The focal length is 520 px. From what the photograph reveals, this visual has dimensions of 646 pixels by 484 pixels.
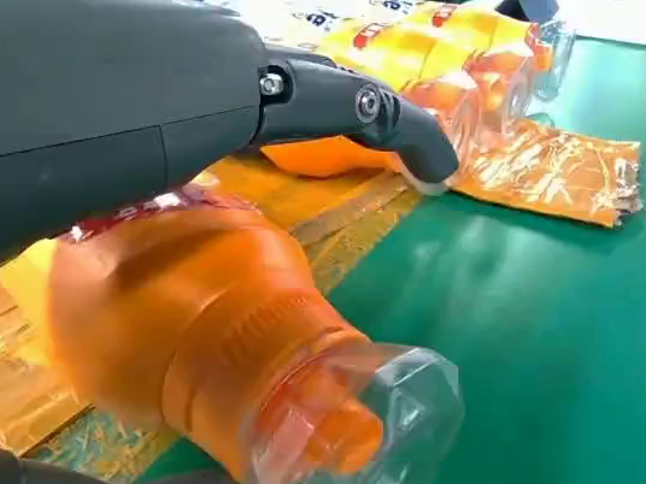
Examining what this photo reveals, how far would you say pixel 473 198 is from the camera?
0.310 m

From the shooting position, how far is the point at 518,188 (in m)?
0.307

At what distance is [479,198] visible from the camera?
30.1cm

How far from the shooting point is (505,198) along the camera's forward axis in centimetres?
30.0
